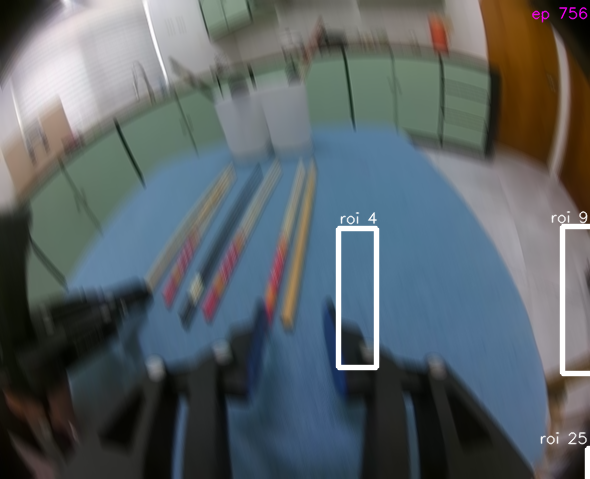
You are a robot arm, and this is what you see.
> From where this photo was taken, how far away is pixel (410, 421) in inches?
approximately 3.3in
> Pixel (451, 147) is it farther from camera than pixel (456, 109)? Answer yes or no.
yes
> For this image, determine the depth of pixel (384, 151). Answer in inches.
approximately 11.9in
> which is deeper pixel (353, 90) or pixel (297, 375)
pixel (353, 90)
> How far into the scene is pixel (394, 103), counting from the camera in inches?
approximately 52.9in
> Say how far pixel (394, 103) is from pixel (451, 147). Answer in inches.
approximately 22.3in
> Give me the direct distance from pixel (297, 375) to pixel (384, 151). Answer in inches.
approximately 12.6in
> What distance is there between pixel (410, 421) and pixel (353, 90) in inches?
approximately 77.1in
